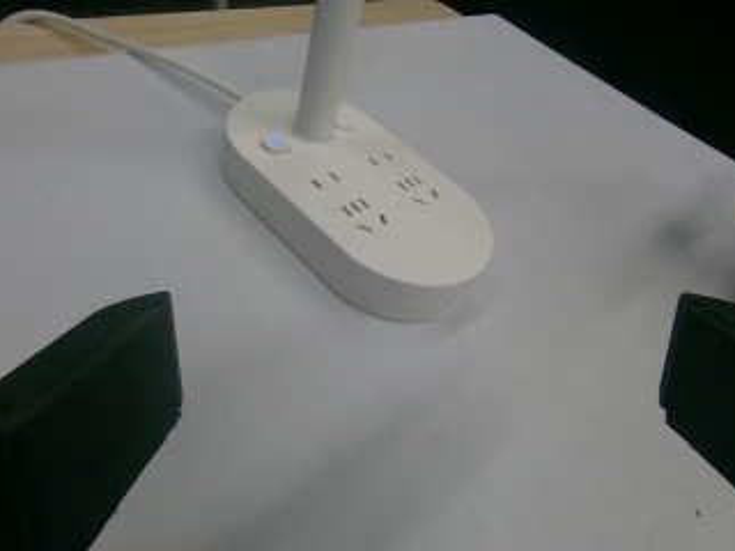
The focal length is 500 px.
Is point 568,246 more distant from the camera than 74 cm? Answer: No.
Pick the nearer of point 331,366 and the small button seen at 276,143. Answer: Point 331,366.
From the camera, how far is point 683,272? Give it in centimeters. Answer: 35.5 cm.
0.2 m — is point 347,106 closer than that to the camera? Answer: No.
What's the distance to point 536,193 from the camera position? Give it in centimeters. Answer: 37.4 cm.
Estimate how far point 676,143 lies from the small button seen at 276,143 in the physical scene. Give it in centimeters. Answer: 43.5 cm.
